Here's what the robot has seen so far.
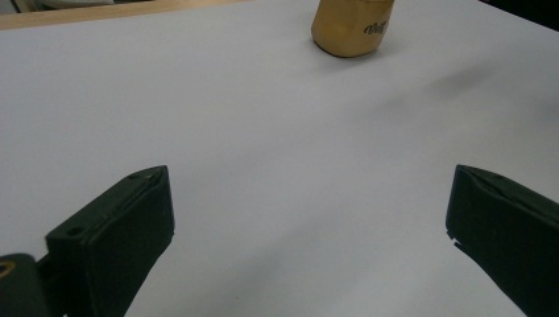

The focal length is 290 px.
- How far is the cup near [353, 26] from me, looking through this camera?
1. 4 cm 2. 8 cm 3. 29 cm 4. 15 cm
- 3
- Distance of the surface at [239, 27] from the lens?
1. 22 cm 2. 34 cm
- 2
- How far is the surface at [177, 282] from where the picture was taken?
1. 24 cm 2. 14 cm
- 2
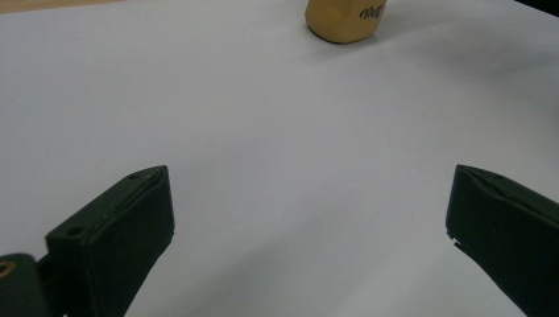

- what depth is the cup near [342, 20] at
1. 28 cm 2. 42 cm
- 1
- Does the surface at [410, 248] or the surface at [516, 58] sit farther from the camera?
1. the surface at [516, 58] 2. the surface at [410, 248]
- 1
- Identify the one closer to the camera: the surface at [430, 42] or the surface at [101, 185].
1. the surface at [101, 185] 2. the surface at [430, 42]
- 1
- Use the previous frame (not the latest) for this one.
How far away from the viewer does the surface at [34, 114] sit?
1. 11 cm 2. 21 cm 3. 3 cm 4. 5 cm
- 2
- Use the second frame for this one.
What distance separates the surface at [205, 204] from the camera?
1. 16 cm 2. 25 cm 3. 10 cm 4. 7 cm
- 1
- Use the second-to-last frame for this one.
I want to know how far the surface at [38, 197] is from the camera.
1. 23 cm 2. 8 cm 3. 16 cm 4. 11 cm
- 3
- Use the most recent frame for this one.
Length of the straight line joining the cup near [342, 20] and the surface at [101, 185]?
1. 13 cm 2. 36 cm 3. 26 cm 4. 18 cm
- 3
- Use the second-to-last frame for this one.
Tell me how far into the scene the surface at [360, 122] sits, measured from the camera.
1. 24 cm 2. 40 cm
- 1
